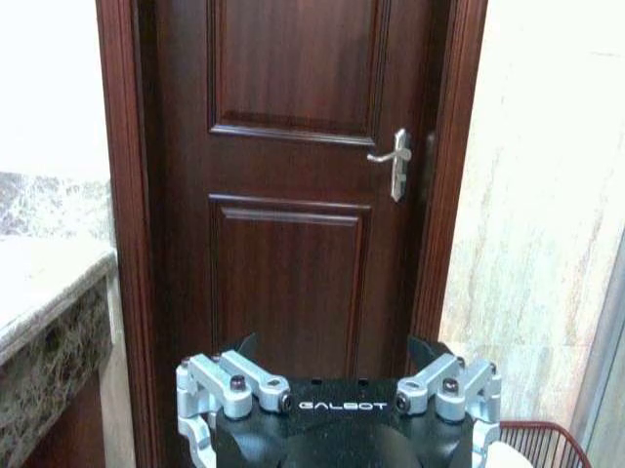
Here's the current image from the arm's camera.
From the viewpoint of this photo, the spot at pixel (190, 144) is 83.0cm away.
Along the camera's viewing axis, the spot at pixel (137, 113) is 70.4cm out.
The spot at pixel (599, 49) is at a depth of 75.3cm.
